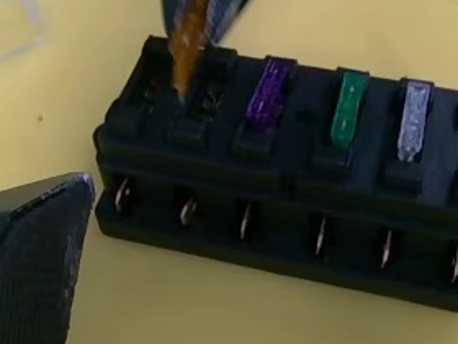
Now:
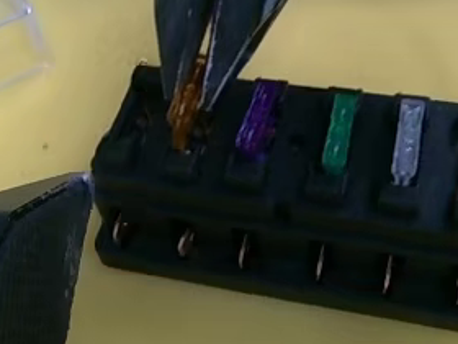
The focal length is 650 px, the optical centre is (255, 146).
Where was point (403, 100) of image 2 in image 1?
[409, 83]
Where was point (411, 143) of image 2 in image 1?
[416, 122]
